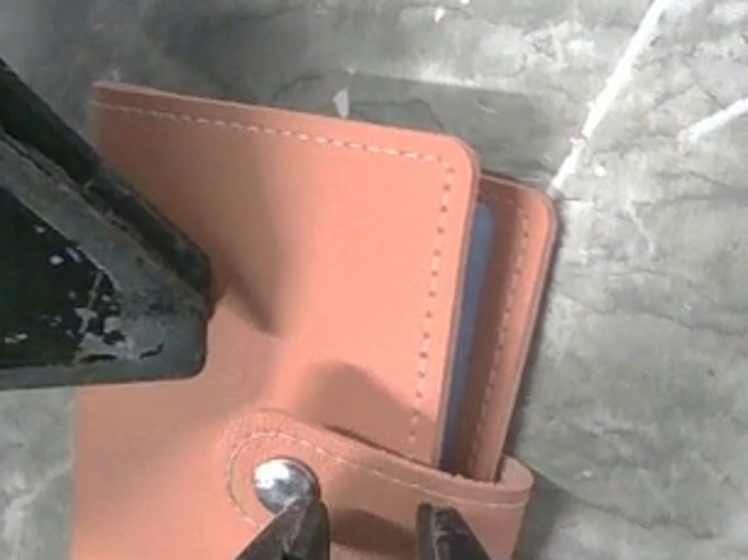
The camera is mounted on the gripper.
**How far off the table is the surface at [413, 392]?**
Its height is 15 mm.

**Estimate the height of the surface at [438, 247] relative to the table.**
Its height is 15 mm.

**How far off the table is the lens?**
The camera is at 146 mm.

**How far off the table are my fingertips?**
I'd estimate 27 mm.

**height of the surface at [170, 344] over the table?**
It's 33 mm up.

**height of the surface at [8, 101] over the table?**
Its height is 40 mm.

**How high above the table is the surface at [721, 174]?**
It's 0 mm up.

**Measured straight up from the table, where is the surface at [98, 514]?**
It's 15 mm up.

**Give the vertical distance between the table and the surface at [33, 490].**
It's 0 mm up.

